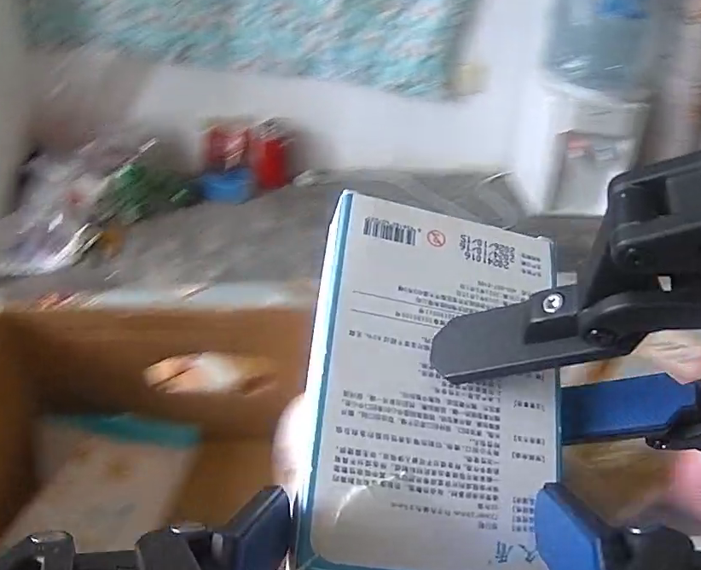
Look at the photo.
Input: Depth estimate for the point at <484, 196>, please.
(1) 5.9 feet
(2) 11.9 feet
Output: (1) 5.9 feet
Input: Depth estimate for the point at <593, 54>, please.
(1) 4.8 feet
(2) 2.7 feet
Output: (1) 4.8 feet
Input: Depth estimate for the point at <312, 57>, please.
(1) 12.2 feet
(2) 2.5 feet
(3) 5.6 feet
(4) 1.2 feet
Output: (3) 5.6 feet
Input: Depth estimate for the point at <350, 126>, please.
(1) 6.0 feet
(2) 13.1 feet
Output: (1) 6.0 feet
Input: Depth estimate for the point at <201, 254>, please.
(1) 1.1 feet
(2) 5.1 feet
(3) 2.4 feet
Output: (2) 5.1 feet
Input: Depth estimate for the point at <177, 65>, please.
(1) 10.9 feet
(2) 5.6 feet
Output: (2) 5.6 feet
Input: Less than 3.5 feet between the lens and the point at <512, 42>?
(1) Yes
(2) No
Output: (2) No
